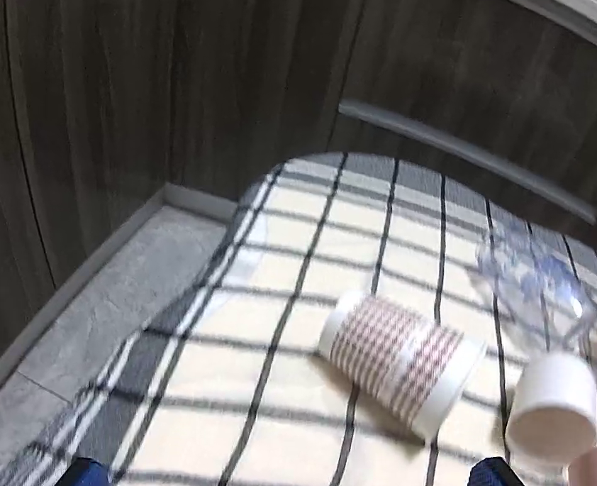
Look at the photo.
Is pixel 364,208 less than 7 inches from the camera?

no

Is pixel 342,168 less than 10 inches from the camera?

no

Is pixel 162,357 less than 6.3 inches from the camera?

no

